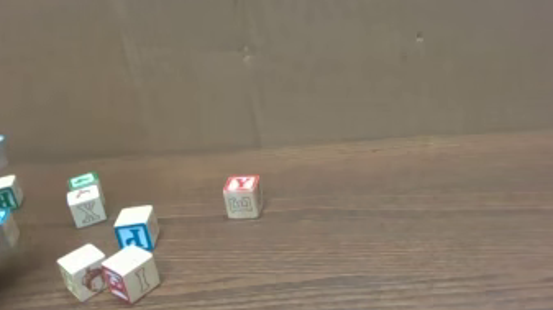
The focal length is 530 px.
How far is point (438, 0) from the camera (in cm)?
55.0
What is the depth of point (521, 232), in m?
0.423
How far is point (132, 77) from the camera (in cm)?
65.9
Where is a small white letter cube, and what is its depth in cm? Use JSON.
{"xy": [81, 264], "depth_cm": 42.5}
